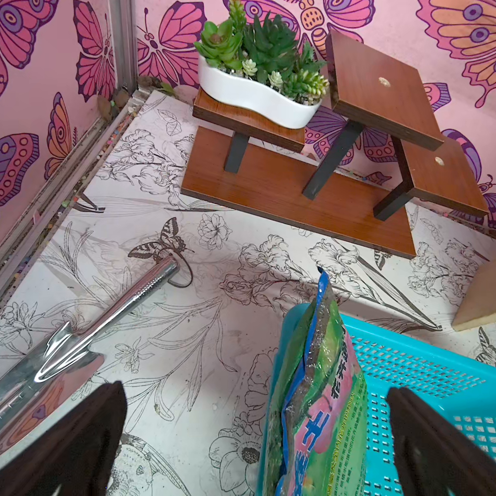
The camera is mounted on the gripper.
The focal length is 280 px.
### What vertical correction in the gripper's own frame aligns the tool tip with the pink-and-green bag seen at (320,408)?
10.1 centimetres down

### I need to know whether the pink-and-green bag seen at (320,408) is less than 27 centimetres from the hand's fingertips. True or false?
True

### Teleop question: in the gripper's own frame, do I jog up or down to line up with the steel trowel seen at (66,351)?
Down

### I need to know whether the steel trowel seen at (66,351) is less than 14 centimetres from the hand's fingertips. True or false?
False

